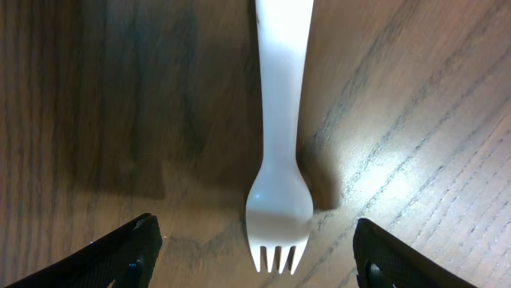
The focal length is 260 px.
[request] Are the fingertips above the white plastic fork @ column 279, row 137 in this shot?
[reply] No.
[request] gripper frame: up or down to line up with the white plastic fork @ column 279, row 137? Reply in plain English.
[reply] It's up.
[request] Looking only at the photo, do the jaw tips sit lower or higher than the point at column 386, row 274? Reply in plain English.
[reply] In the photo, the jaw tips appear higher than the point at column 386, row 274.
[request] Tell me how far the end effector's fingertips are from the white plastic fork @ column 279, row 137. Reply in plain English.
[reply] My estimate: 1.5 in.
